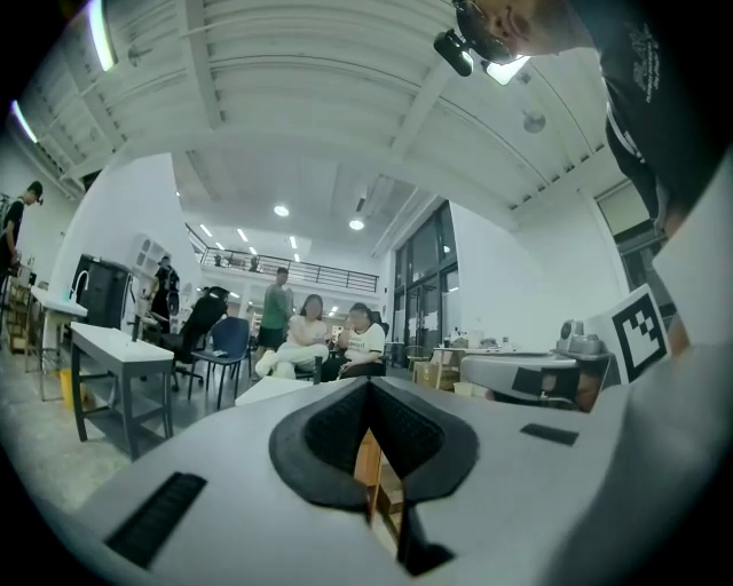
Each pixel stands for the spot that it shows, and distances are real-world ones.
how far is it the spot at pixel (357,185) to the spot at pixel (289,236)
3.44 meters
Estimate the distance between the camera and the spot at pixel (357,185).
4.50 meters
In this picture, how far from the camera is the spot at pixel (348,195)?
5.08 meters
What distance separates the spot at pixel (307,329) from the camera?
1.61 meters
